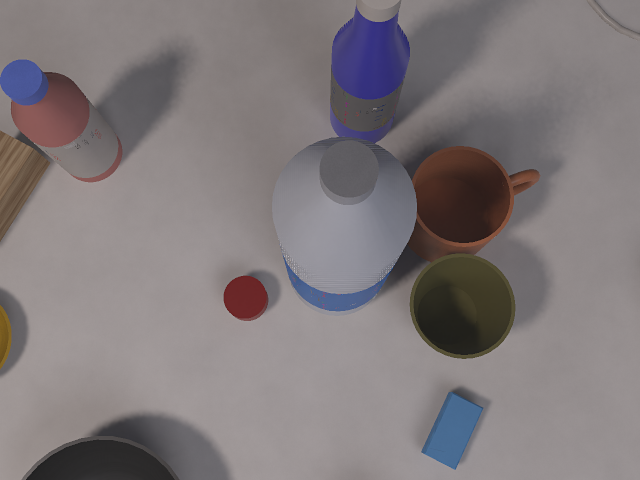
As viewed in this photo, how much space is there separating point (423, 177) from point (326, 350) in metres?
0.176

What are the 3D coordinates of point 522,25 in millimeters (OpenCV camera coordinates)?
(195, -207, 735)

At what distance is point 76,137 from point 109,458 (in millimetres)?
268

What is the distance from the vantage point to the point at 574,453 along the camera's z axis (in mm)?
657

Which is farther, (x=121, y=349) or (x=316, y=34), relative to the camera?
(x=316, y=34)

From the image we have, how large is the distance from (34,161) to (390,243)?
385 millimetres

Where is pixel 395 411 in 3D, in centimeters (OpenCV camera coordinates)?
(6.6, 15.0, 66.5)

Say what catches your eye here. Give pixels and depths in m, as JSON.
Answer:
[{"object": "bottle", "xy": [61, 121], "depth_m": 0.579}, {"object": "cup", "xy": [462, 306], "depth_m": 0.678}]

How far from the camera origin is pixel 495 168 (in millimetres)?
625

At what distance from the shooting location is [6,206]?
673 millimetres

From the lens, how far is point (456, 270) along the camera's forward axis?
642mm

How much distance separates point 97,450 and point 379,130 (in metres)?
0.364

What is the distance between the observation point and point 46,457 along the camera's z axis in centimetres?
60.3

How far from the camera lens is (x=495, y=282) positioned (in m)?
0.621

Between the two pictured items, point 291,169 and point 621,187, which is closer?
point 291,169

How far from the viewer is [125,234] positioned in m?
0.695

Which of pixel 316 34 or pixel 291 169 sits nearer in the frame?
pixel 291 169

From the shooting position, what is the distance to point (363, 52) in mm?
547
